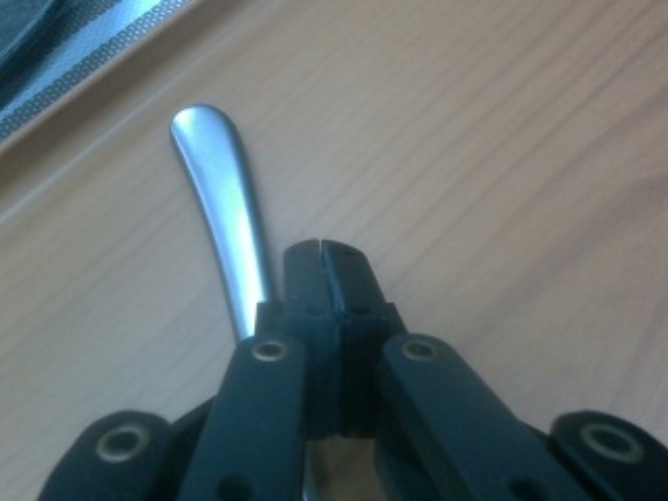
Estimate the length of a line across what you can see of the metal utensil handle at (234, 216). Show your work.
Actual size ~ 1.4 cm
Endpoints: (207, 226), (256, 210)
Size in the image = sqrt((256 - 207)**2 + (226 - 210)**2) = 52 px
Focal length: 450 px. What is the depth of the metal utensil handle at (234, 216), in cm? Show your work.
Distance = focal length * actual size / size in the image = 450 * 1.4 / 52 = 12.1 cm
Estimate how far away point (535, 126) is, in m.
0.130
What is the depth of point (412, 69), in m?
0.139
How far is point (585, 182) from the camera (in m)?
0.123
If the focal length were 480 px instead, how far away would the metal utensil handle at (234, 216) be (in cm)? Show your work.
Distance = focal length * actual size / size in the image = 480 * 1.4 / 52 = 12.9 cm
